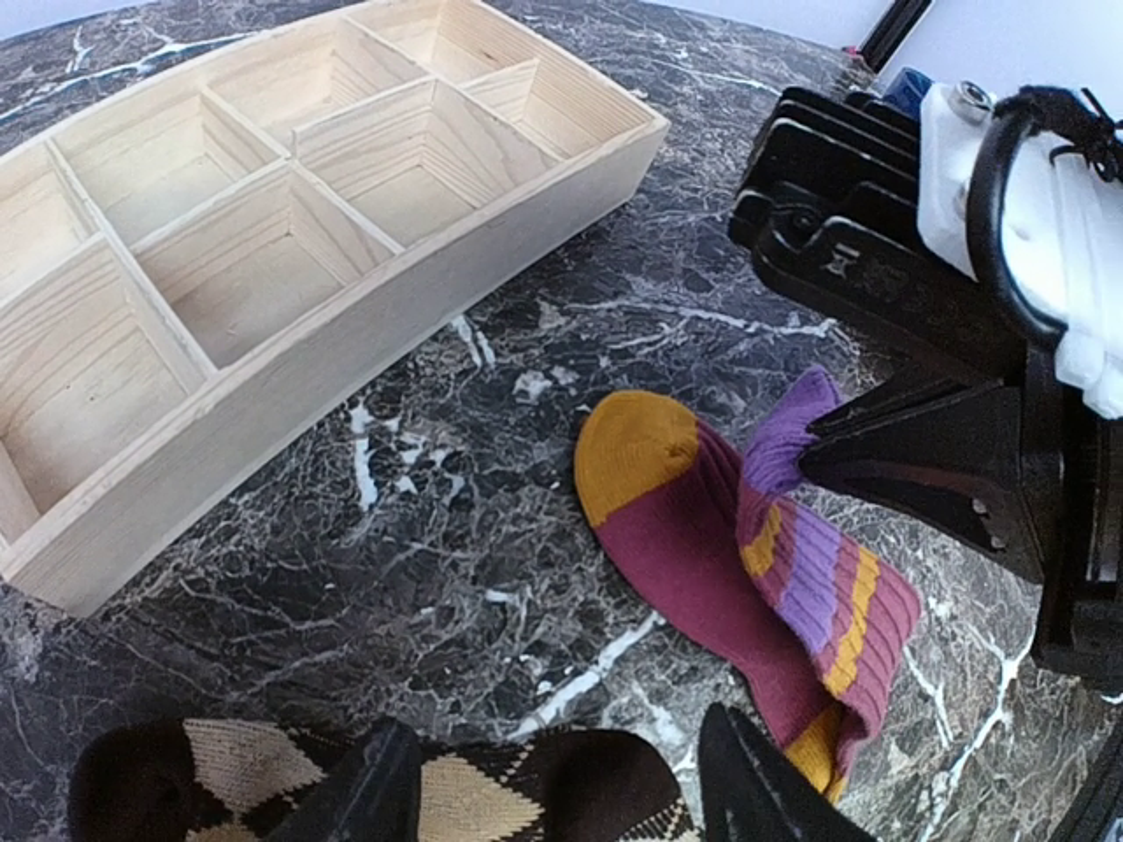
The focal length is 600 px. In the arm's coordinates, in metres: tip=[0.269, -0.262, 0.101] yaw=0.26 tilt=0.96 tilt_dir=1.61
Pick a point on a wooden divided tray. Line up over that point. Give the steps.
Wooden divided tray: at (239, 235)
Going straight down, the gripper lands at: (466, 735)
Error right in the image ~ -0.103 m
Error up in the image ~ 0.165 m
Image right, in the arm's axes = (cos(yaw), sin(yaw)) = (cos(0.26), sin(0.26)) = (0.966, 0.257)
Image up, in the arm's axes = (-sin(yaw), cos(yaw)) = (-0.257, 0.966)
Move = error right * image right + error up * image up = -0.103 * (0.966, 0.257) + 0.165 * (-0.257, 0.966) = (-0.142, 0.133) m
Goal = tip + move = (0.269, -0.262) + (-0.142, 0.133) = (0.127, -0.129) m
Distance to move = sqrt((-0.142)**2 + 0.133**2) = 0.195 m
Lined up before the move (within 0.02 m)? 0.195 >= 0.02, so no
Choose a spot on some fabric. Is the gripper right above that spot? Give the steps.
Fabric: at (657, 472)
Going straight down, the gripper lands at: (466, 735)
Error right in the image ~ 0.061 m
Error up in the image ~ 0.088 m
Image right, in the arm's axes = (cos(yaw), sin(yaw)) = (cos(0.26), sin(0.26)) = (0.966, 0.257)
Image up, in the arm's axes = (-sin(yaw), cos(yaw)) = (-0.257, 0.966)
Move = error right * image right + error up * image up = 0.061 * (0.966, 0.257) + 0.088 * (-0.257, 0.966) = (0.036, 0.101) m
Goal = tip + move = (0.269, -0.262) + (0.036, 0.101) = (0.305, -0.161) m
Distance to move = sqrt(0.036**2 + 0.101**2) = 0.107 m
Lined up (within 0.02 m)? 0.107 >= 0.02, so no
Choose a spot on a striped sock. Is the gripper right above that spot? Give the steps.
Striped sock: at (851, 609)
Going straight down, the gripper lands at: (466, 735)
Error right in the image ~ 0.132 m
Error up in the image ~ 0.035 m
Image right, in the arm's axes = (cos(yaw), sin(yaw)) = (cos(0.26), sin(0.26)) = (0.966, 0.257)
Image up, in the arm's axes = (-sin(yaw), cos(yaw)) = (-0.257, 0.966)
Move = error right * image right + error up * image up = 0.132 * (0.966, 0.257) + 0.035 * (-0.257, 0.966) = (0.119, 0.068) m
Goal = tip + move = (0.269, -0.262) + (0.119, 0.068) = (0.388, -0.194) m
Distance to move = sqrt(0.119**2 + 0.068**2) = 0.137 m
Lined up (within 0.02 m)? 0.137 >= 0.02, so no
